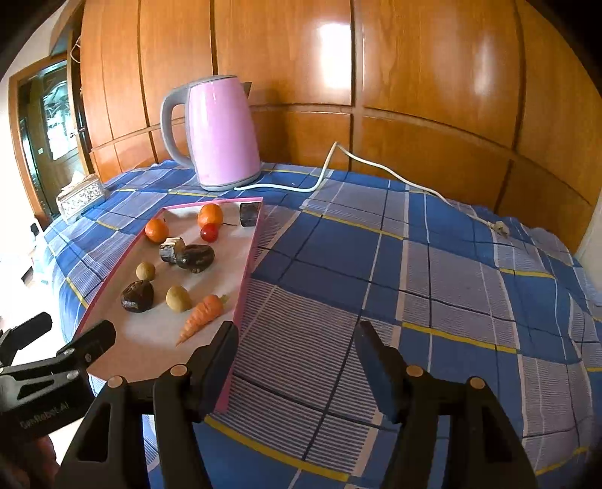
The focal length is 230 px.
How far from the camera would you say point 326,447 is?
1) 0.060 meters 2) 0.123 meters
2) 0.123 meters
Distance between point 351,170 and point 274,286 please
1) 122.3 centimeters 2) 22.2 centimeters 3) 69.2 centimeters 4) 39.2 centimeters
4) 39.2 centimeters
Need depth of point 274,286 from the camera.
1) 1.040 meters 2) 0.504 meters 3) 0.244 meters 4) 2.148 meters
3) 0.244 meters
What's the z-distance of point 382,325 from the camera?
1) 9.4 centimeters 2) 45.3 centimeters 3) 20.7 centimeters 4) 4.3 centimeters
3) 20.7 centimeters
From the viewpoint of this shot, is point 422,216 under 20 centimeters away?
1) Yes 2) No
2) No
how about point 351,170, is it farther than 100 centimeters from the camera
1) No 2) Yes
1) No
